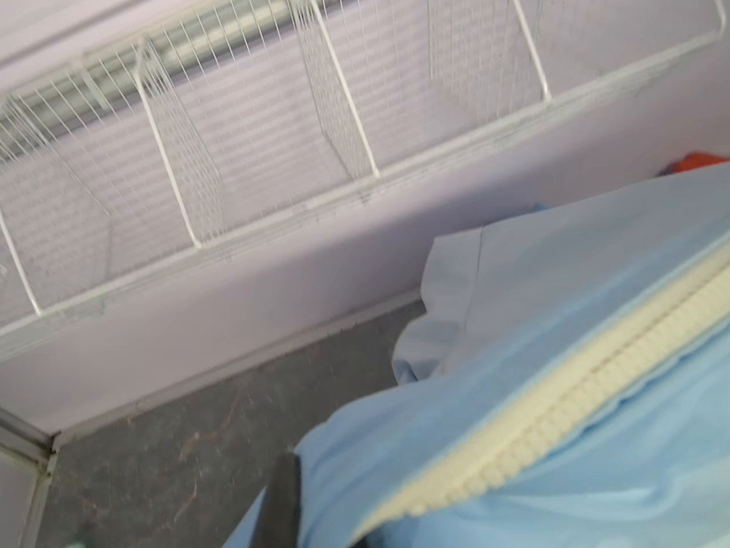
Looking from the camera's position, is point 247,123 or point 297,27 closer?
point 297,27

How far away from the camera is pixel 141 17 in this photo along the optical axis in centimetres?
26.0

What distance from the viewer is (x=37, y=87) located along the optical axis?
250 mm

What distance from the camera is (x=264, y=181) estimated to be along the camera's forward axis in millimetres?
405

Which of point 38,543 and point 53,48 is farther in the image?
point 38,543

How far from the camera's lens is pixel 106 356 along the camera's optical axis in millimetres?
478

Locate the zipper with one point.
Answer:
(578, 388)

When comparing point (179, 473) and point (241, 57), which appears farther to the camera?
point (179, 473)

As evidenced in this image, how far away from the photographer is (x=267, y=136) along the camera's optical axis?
0.374 m

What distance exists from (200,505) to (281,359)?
0.185 metres

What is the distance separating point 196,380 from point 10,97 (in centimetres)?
39.7

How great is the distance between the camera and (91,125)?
299 mm

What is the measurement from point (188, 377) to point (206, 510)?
0.179 m

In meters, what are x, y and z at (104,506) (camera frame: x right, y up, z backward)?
(-0.323, -0.270, -0.445)

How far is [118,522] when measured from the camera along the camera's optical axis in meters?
0.431

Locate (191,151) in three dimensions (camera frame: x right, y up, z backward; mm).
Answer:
(-169, 112, -350)

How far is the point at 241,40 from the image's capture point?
0.976ft

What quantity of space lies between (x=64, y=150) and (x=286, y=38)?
0.219 meters
